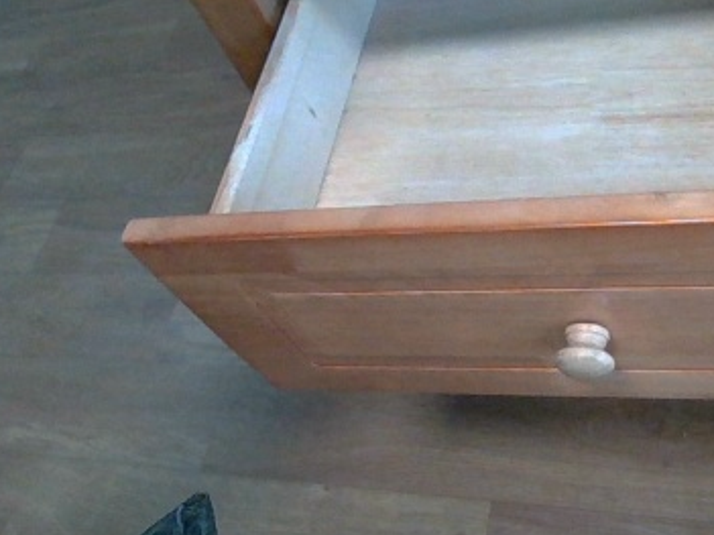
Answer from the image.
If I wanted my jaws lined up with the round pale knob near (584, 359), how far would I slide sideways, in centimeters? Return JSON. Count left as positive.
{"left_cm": -3.8}
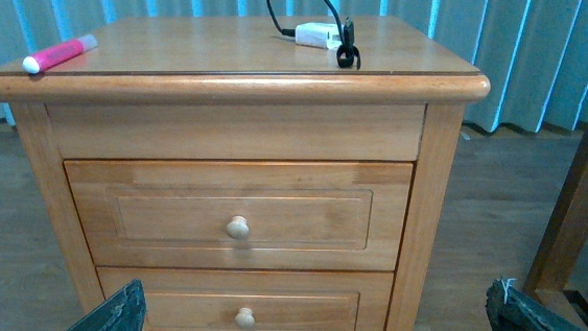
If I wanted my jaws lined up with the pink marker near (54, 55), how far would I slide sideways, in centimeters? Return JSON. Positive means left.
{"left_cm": 23.1}
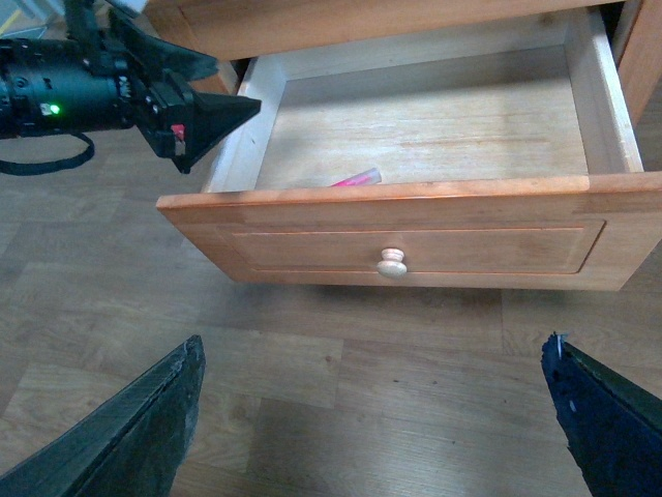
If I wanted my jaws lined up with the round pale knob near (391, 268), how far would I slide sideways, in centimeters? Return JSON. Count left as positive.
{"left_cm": -4.0}
